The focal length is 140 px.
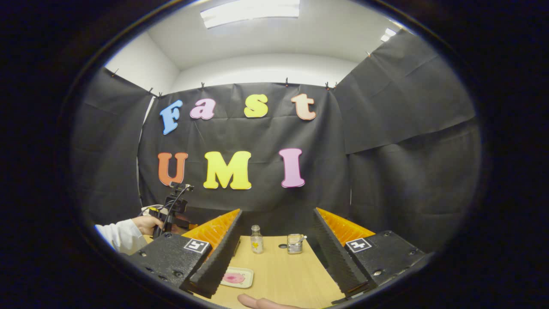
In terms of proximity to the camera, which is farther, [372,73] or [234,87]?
[234,87]

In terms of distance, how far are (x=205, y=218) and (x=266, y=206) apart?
18.14 inches

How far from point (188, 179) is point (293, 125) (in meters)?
0.95

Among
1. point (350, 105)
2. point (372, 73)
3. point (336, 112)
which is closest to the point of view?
point (372, 73)

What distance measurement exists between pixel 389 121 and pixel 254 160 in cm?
95.1

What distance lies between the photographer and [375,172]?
68.9 centimetres

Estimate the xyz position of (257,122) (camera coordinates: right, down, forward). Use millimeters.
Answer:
(-145, -318, 1060)

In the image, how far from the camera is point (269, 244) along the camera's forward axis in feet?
2.17

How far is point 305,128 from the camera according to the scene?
1.07 meters

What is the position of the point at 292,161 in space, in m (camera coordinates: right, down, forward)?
(0.123, 0.031, 0.998)

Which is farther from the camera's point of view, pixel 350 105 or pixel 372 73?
pixel 350 105

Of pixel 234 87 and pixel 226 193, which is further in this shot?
pixel 234 87

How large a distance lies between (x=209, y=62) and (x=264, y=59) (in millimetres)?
1029

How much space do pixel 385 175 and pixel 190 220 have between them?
1328 millimetres

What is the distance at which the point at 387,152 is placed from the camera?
0.60 metres

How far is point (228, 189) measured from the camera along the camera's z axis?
93.2 centimetres

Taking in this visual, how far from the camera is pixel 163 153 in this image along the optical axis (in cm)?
91.1

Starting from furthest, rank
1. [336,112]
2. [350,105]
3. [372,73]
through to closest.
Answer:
[336,112] → [350,105] → [372,73]

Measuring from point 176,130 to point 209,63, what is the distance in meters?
1.78

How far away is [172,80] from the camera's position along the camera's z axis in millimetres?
1543

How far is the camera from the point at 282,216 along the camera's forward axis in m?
0.92

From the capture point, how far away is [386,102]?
55.5cm

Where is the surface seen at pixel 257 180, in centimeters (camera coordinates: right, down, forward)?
(-12.9, 18.8, 96.3)
